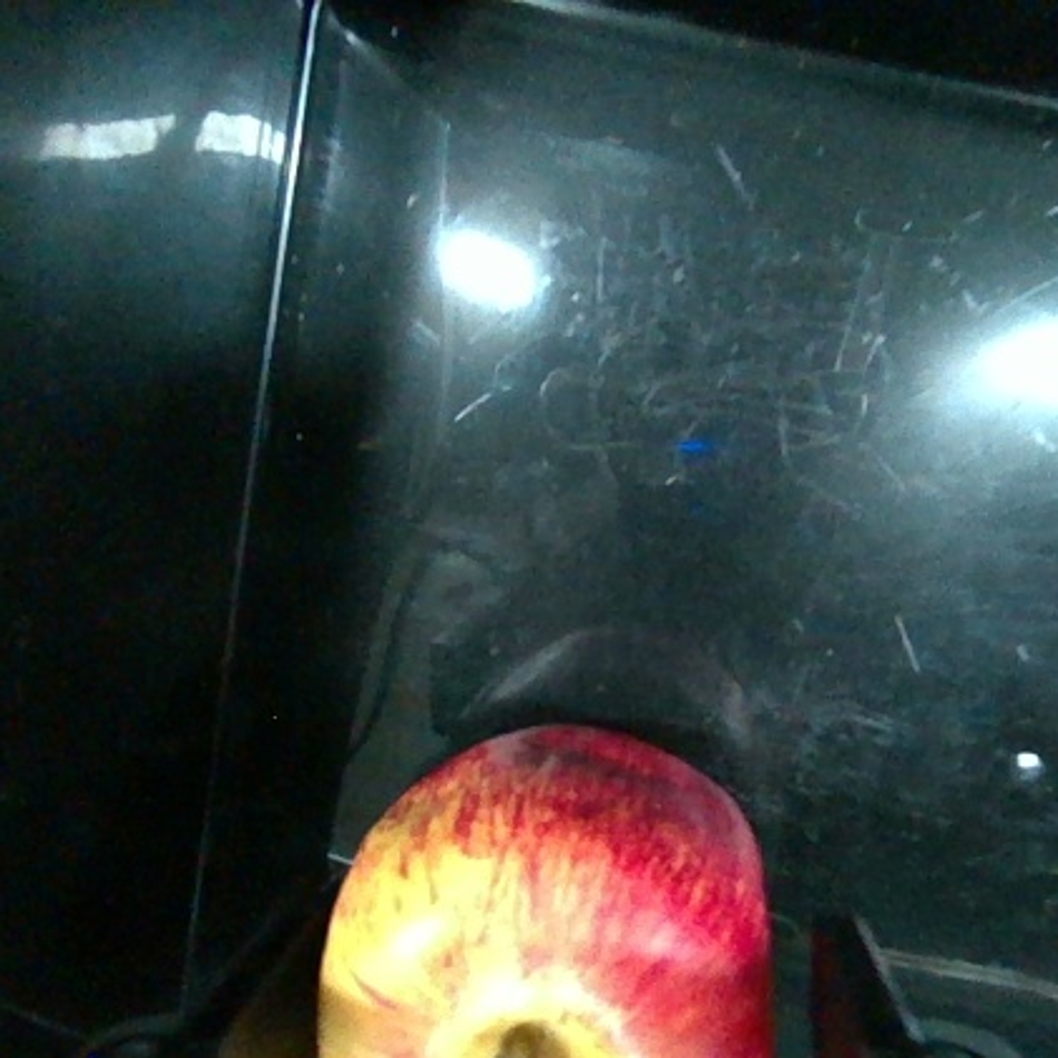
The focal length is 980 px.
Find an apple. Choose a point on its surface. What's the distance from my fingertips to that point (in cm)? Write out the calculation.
Where the fingertips would meet: at (567, 982), depth ≈ 16.4 cm
Apple: at (546, 968), depth ≈ 11.8 cm
Forward = object depth - fingertip depth = 11.8 - 16.4 = -4.6 cm
Right of the fingertips ≈ 0.0 cm
Down from the fingertips ≈ -1.9 cm
Total distance = √(forward² + right² + down²) = √((-4.6)² + 0.0² + (-1.9)²) = 5.0 cm
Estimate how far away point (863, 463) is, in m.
0.167
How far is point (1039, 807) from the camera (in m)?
0.176
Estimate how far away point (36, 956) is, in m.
0.207
